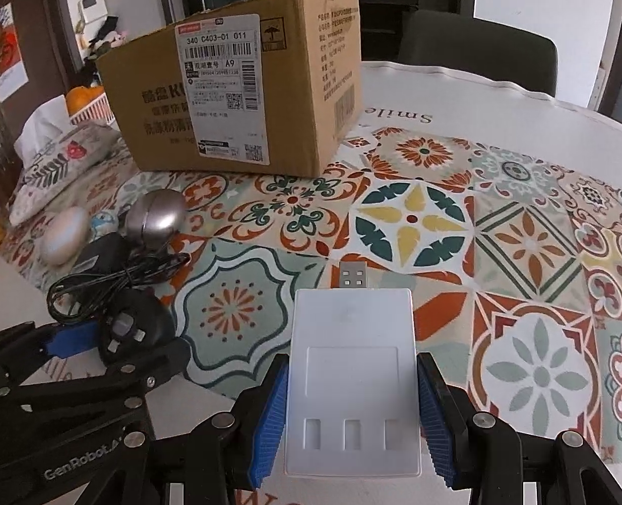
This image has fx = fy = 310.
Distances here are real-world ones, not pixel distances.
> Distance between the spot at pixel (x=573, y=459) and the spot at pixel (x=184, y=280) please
22.5 cm
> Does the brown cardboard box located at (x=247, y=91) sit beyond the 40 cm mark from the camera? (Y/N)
N
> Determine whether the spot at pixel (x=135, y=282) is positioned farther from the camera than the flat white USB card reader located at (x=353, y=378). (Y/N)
Y
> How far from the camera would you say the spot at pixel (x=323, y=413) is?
9.8 cm
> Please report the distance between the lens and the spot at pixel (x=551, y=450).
5.1 cm
